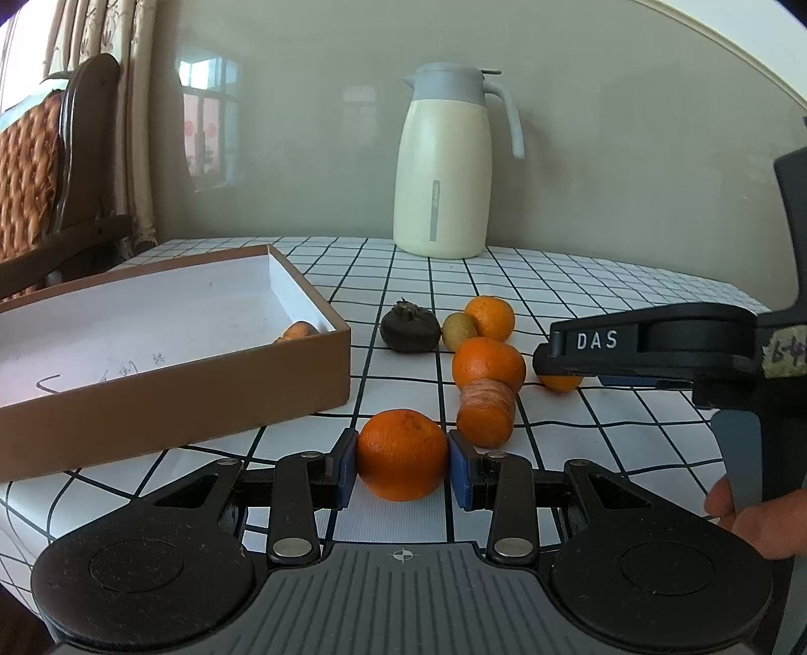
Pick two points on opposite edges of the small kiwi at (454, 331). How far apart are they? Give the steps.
True size ~ 2.5 cm
Opposite edges: (443, 339), (472, 319)
Size in pixels = sqrt((472 - 443)**2 + (339 - 319)**2) = 35 px
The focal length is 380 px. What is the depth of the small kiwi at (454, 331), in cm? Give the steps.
Distance = focal length * true size / size in pixels = 380 * 2.5 / 35 = 27.1 cm
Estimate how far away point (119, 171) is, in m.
0.50
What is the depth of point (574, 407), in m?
0.21
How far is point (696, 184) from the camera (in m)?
0.52
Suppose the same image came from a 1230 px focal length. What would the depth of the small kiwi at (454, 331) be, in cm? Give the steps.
Distance = focal length * true size / size in pixels = 1230 * 2.5 / 35 = 87.9 cm
